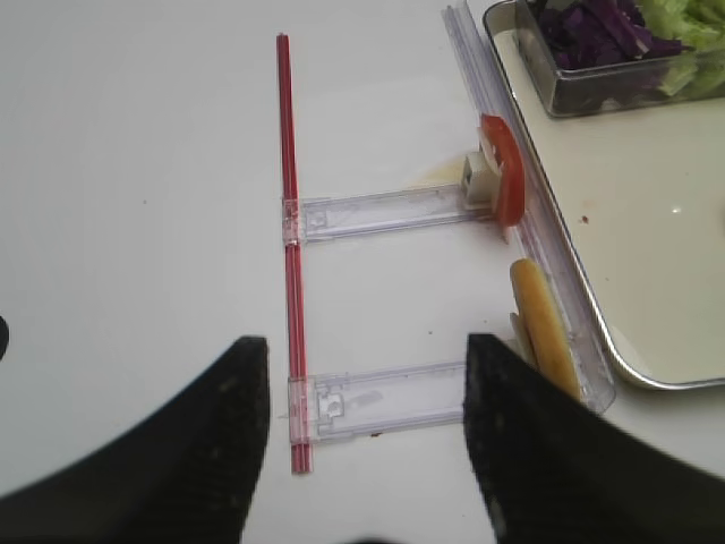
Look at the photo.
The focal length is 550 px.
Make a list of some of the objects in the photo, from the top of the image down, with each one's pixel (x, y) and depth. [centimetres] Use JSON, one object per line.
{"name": "purple cabbage", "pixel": [587, 33], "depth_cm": 45.9}
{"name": "clear plastic container", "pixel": [671, 79], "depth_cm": 43.3}
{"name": "white tray", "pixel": [639, 195], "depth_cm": 40.4}
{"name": "orange handle", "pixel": [510, 204], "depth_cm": 35.6}
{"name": "red rod", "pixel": [300, 455], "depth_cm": 32.0}

